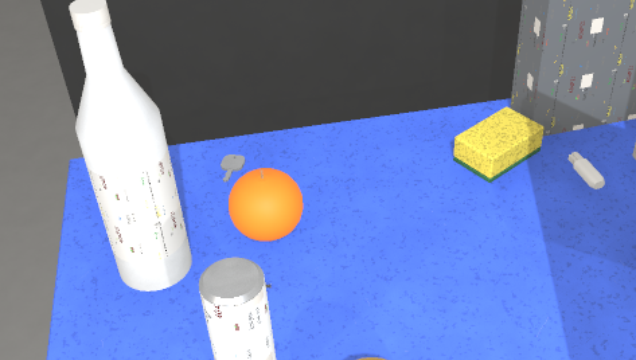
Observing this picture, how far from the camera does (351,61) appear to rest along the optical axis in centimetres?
116.0

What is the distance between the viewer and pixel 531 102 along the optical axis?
0.970 m

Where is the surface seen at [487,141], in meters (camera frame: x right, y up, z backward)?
(0.191, 0.043, -0.938)

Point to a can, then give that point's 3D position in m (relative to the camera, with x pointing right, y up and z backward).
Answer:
[240, 328], at (-0.063, -0.119, -0.663)

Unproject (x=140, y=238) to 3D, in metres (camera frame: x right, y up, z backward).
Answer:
(-0.170, -0.056, -0.791)

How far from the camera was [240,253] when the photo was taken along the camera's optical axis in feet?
2.866

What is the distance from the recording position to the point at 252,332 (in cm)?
67.1

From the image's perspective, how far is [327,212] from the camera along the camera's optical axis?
91.5 cm

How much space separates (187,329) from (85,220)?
0.211m

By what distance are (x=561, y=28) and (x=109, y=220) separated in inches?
20.36

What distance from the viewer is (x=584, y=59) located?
93.8 cm

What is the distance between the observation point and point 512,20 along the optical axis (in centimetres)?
116.0

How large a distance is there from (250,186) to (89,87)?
0.205 meters

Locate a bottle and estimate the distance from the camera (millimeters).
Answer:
(128, 160), 733 millimeters

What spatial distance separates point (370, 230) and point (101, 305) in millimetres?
289

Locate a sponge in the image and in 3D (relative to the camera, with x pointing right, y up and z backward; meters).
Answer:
(498, 144), at (0.202, 0.040, -0.933)

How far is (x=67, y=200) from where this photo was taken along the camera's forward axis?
95.5 cm
